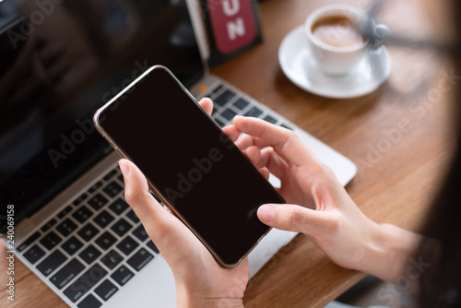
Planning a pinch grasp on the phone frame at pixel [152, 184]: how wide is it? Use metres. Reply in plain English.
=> The width of the phone frame at pixel [152, 184] is 0.074 metres.
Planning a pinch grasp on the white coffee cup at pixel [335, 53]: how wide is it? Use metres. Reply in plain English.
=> The width of the white coffee cup at pixel [335, 53] is 0.085 metres.
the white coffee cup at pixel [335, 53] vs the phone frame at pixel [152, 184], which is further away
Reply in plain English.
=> Ranking the white coffee cup at pixel [335, 53] and the phone frame at pixel [152, 184] by depth, the farther comes out as the white coffee cup.
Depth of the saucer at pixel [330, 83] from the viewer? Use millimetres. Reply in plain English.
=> The saucer at pixel [330, 83] is at a depth of 783 millimetres.
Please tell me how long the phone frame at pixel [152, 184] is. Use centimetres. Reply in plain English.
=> In real life, the phone frame at pixel [152, 184] is about 17.1 centimetres long.
